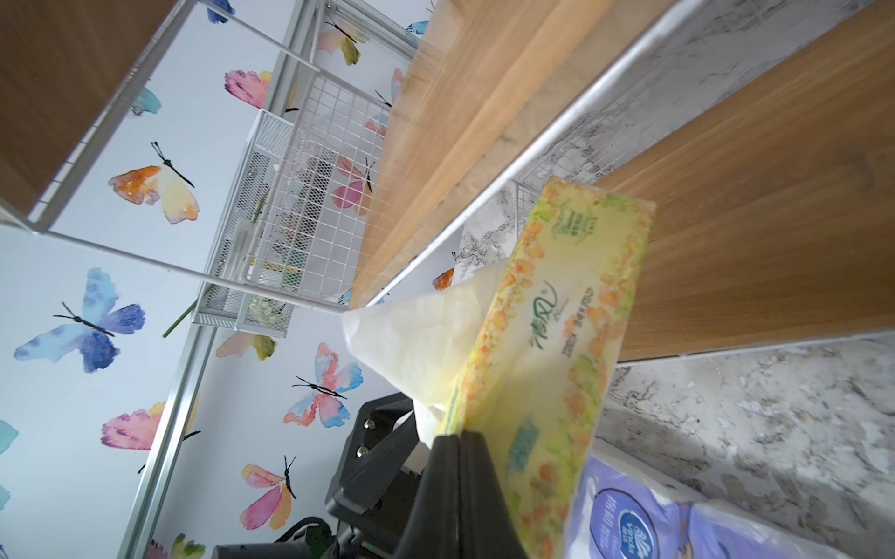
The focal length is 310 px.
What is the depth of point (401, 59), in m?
0.665
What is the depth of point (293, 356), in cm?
58.0
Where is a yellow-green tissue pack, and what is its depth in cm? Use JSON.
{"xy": [533, 379], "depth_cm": 9.2}
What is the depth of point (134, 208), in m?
0.484
